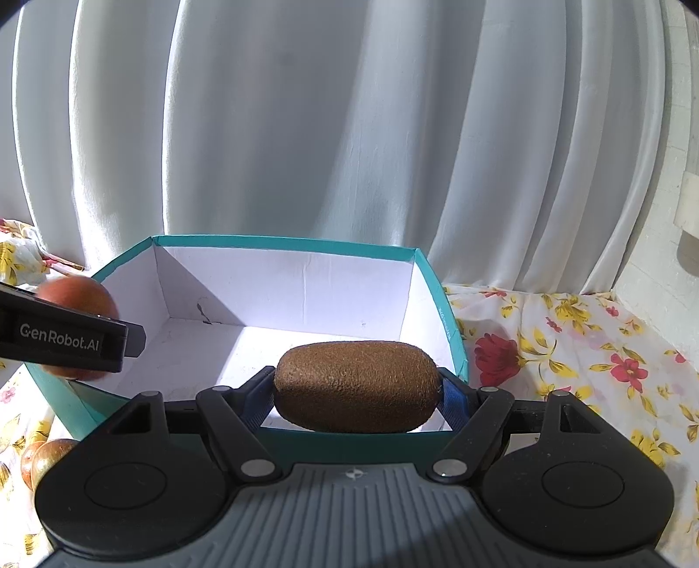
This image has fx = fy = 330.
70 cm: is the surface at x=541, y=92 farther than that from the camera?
nope
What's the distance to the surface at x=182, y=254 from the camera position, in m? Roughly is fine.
It's about 0.32 m away.
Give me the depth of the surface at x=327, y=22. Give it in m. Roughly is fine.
0.27 m or so.
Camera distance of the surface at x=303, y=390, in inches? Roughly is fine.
Roughly 5 in from the viewpoint.
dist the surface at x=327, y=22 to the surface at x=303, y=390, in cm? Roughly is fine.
The distance is about 37 cm.
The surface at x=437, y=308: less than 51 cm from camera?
yep
